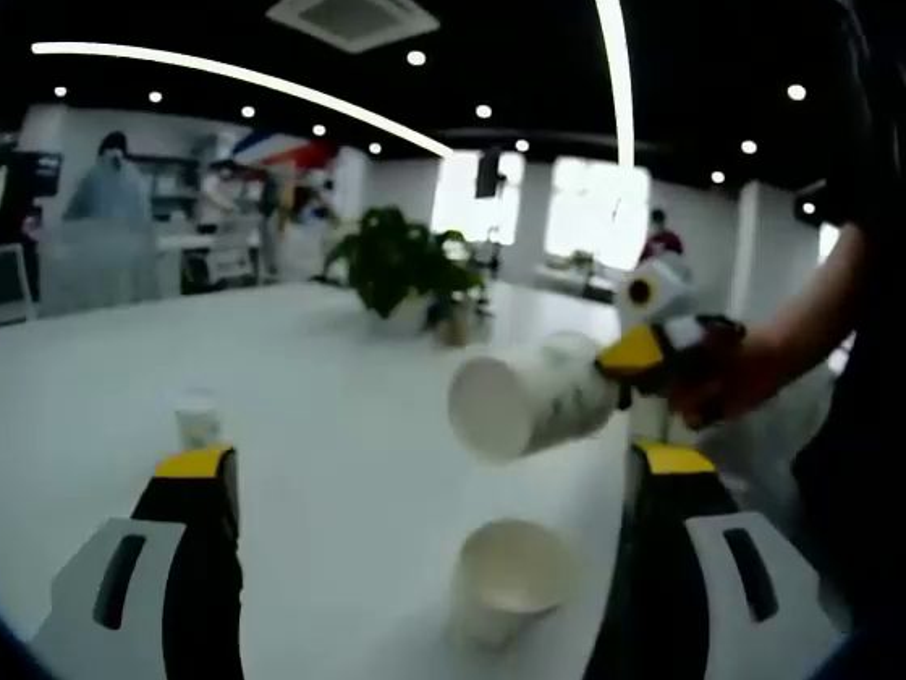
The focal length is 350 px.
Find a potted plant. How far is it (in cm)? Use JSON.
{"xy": [405, 271], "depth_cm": 77.1}
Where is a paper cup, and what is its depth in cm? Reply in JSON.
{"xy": [529, 399], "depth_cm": 13.8}
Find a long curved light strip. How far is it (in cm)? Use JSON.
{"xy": [253, 75], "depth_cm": 273.5}
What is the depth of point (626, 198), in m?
4.468
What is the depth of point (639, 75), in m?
2.364
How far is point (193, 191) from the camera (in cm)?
390.1
